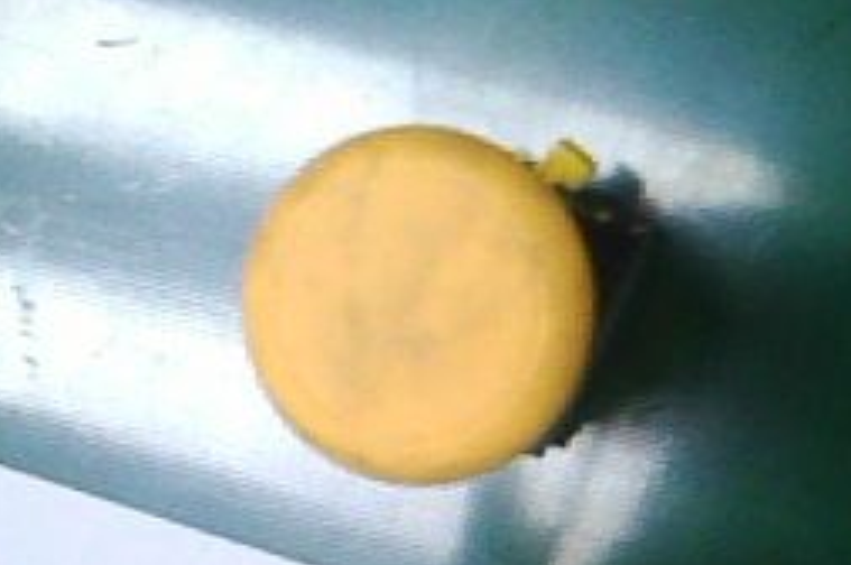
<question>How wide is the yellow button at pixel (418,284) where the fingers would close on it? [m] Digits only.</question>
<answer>0.034</answer>
